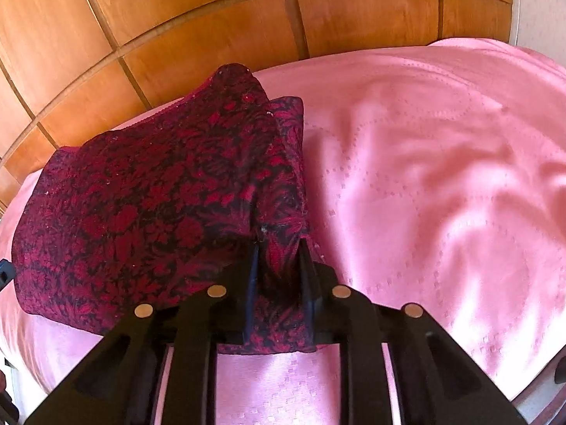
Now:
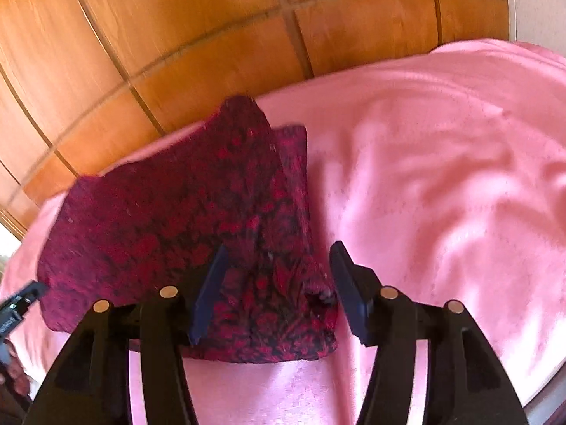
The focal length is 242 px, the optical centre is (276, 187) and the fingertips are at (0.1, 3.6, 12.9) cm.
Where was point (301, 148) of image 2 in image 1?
[298, 120]
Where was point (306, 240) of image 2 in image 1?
[303, 215]
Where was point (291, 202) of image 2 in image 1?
[291, 169]
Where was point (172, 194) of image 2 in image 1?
[156, 163]
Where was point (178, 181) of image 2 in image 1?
[164, 149]
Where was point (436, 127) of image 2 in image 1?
[436, 115]
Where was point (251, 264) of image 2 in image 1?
[244, 242]
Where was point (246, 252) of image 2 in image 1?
[237, 224]
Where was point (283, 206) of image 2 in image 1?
[281, 173]
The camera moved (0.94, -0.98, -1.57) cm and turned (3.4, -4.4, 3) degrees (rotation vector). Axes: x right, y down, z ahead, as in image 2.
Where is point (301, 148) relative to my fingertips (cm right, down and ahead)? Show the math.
Same point in image 1: (298, 120)
Lens distortion: too large to triangulate
Depth: about 23.6 cm
Right of the camera = (x - centre x) * depth / focal length = (301 - 276) * 23.6 / 242 = 2.4 cm
Down from the camera = (y - centre y) * depth / focal length = (148 - 187) * 23.6 / 242 = -3.8 cm
From the fingertips = (right, down, depth) - fingertips = (2.4, -3.8, 23.6) - (0.1, 3.6, 12.9) = (2.3, -7.4, 10.7) cm
Between the fingers? no
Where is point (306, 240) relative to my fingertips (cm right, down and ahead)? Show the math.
Same point in image 1: (303, 215)
Lens distortion: small
With the camera's turn undone = (303, 215) rotated by (-3.4, 4.4, -3) degrees = (324, 228)
Shift in x = 324 - 306 = 18 px
Pixels from centre = 324 - 276 = 48 px
Depth = (focal length * move right - pixels from centre * move ahead) / shift = (242 * 0.94 - 48 * (-1.57)) / 18 = (227.48 - (-75.36)) / 18 = 302.84 / 18 = 16.8 cm
Right of the camera = (x - centre x) * depth / focal length = (306 - 276) * 16.8 / 242 = 2.1 cm
Down from the camera = (y - centre y) * depth / focal length = (240 - 187) * 16.8 / 242 = 3.7 cm
From the fingertips = (right, down, depth) - fingertips = (2.1, 3.7, 16.8) - (0.1, 3.6, 12.9) = (2.0, 0.1, 3.9) cm
Between the fingers? no
